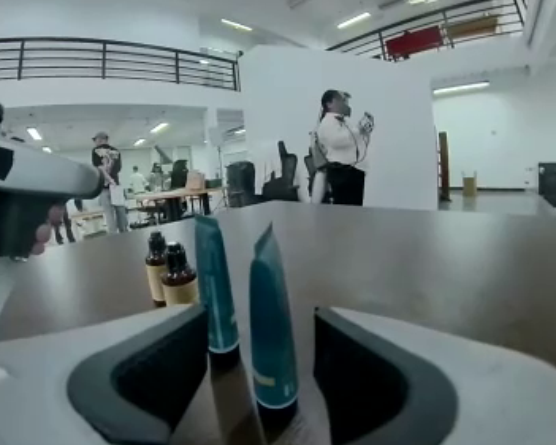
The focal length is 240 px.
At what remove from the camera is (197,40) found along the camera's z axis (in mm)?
4358

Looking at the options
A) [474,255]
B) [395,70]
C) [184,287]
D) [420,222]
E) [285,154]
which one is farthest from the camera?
[395,70]

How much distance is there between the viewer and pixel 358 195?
7.193ft

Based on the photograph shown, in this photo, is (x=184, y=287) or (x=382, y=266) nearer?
(x=184, y=287)

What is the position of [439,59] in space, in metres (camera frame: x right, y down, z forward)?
(3.030, -2.876, 3.335)

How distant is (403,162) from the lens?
10.422 ft

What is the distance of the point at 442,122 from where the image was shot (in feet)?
14.411

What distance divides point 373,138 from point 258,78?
2764 millimetres

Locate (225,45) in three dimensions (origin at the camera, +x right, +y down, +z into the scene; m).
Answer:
(-1.497, -5.207, 5.788)

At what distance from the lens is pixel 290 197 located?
2265 millimetres

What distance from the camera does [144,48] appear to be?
3.520 meters

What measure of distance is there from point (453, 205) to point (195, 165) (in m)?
7.346

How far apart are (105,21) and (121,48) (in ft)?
2.254

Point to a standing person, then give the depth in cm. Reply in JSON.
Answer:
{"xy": [341, 148], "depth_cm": 195.6}

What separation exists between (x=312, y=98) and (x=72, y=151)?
6.842 meters

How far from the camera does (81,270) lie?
32.8cm

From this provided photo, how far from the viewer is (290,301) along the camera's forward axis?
0.245 meters

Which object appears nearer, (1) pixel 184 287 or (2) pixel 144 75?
(1) pixel 184 287
